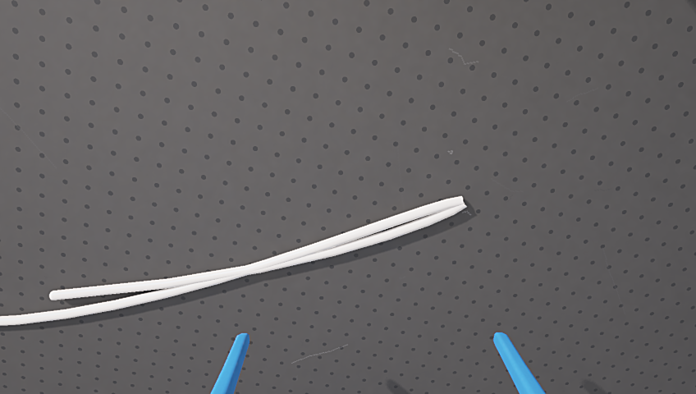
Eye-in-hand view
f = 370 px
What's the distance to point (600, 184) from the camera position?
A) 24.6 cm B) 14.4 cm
B
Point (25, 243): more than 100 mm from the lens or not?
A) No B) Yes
B
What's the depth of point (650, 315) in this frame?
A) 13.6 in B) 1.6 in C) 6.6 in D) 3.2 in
C
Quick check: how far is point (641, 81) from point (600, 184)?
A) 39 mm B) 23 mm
A
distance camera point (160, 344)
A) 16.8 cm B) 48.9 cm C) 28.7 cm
A
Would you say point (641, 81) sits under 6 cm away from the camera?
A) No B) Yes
A
